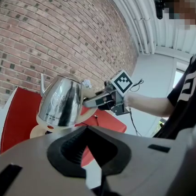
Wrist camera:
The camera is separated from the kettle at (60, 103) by 7.1 in.
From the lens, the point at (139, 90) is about 72.0 in away.
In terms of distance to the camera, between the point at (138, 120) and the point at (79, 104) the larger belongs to the point at (138, 120).
